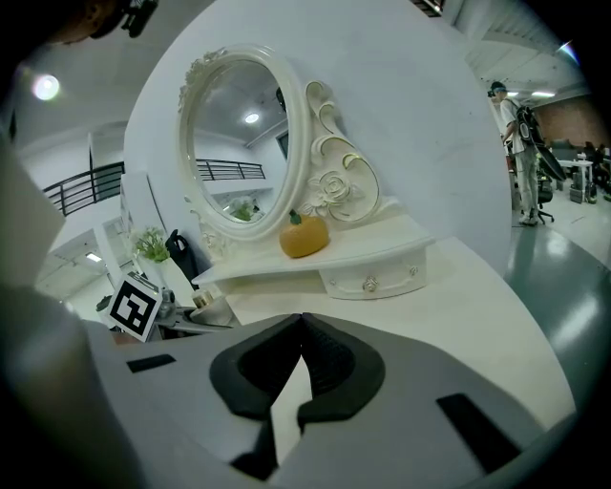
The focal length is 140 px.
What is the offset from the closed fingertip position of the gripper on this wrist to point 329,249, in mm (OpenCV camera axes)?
(52, -40, 143)

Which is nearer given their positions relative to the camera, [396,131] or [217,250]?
[396,131]

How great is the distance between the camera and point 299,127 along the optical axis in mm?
249

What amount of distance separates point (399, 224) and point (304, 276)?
0.264m

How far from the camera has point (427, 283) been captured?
188mm

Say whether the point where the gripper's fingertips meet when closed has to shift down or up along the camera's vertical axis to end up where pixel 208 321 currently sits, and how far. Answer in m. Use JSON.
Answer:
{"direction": "down", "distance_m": 0.067}

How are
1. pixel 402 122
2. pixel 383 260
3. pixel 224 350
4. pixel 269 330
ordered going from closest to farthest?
pixel 224 350 → pixel 269 330 → pixel 383 260 → pixel 402 122

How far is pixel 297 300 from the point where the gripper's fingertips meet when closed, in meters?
0.207

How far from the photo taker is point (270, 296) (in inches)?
14.01

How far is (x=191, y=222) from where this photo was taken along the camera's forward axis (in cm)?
72.2

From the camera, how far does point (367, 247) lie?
20.2cm

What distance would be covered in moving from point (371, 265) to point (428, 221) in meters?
0.203

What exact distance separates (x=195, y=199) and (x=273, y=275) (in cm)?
42.5

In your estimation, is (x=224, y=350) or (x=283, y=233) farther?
(x=283, y=233)

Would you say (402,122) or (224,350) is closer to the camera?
(224,350)

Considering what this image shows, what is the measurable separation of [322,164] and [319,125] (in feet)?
0.268

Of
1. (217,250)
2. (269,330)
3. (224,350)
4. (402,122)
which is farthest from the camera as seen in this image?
(217,250)

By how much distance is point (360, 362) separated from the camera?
5.0 centimetres

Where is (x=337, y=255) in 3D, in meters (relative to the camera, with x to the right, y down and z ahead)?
(0.051, 0.020, 0.218)

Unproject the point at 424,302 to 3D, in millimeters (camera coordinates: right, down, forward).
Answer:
(173, 86, 163)

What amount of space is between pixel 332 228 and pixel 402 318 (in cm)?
22.1

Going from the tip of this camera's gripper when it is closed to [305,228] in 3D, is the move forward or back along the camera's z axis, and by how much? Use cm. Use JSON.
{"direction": "forward", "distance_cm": 14.4}

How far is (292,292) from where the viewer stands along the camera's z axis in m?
0.336

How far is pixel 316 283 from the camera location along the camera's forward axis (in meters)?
0.334

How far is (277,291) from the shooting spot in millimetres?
366

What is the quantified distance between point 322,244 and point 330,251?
0.027 meters

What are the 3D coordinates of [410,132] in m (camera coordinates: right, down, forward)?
(0.214, -0.221, 0.207)
